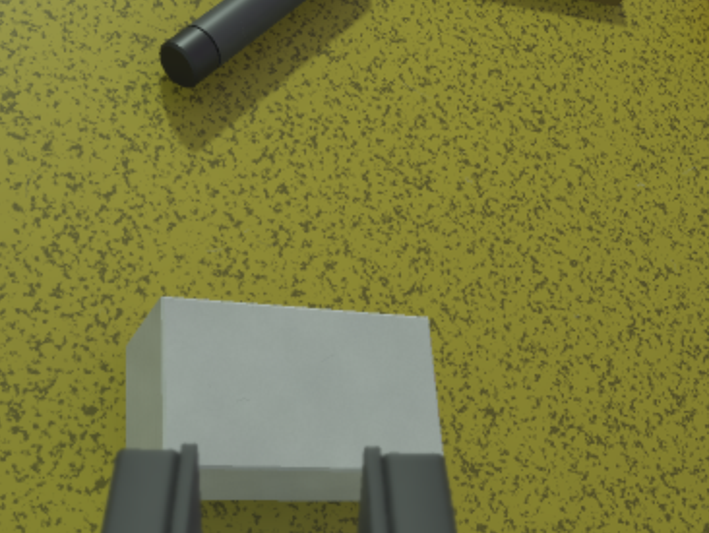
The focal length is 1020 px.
So how far away from us is the box @ (279, 394) in this picture? 25.4 centimetres
Report the depth value at the spot at (136, 6). 33.2 centimetres
Say which is nearer to the lens: the spot at (419, 338) or the spot at (690, 481). the spot at (419, 338)
Please verify whether the lens is less than 20 centimetres from the spot at (547, 254). Return a boolean. false
The spot at (390, 237): less than 60 centimetres from camera? Return a boolean. true
